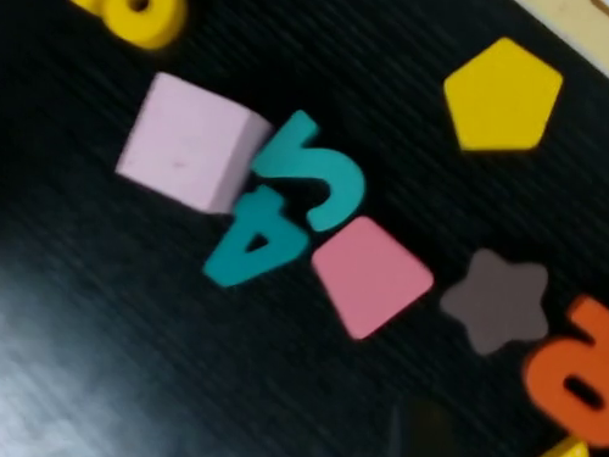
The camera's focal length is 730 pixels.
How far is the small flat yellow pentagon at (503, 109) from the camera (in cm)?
22.8
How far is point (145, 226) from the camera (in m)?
0.269
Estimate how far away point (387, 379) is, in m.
0.252
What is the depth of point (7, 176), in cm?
28.1
